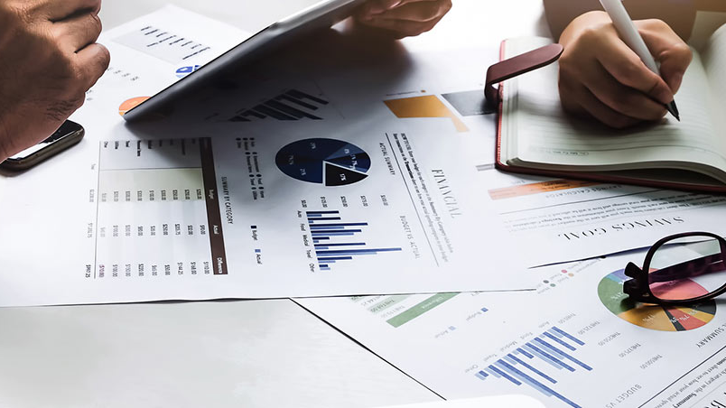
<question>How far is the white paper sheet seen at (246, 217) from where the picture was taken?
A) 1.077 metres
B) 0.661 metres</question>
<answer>B</answer>
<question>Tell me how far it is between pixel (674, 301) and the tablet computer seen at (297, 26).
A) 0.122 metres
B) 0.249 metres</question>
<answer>B</answer>
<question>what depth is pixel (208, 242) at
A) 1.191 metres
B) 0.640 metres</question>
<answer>B</answer>
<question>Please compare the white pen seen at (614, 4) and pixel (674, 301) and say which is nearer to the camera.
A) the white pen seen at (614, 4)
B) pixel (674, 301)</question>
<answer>B</answer>
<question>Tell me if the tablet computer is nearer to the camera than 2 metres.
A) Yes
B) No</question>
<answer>A</answer>
